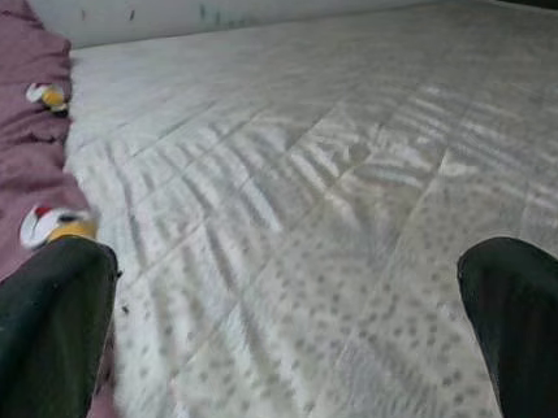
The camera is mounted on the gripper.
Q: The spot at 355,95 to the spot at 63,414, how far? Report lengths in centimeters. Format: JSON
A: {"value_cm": 84.5}
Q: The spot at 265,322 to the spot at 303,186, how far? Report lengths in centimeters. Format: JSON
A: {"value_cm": 22.9}
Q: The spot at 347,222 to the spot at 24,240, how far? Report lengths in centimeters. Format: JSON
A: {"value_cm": 30.7}
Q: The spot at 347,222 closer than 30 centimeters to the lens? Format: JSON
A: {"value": false}
